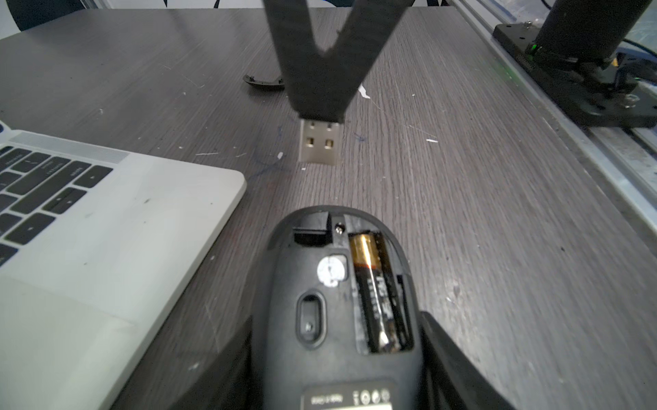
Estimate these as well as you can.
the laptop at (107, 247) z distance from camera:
11.7 cm.
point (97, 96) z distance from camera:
22.9 cm.
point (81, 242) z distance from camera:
11.9 cm.
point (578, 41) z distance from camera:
20.8 cm.
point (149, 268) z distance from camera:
11.0 cm.
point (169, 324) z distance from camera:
10.0 cm.
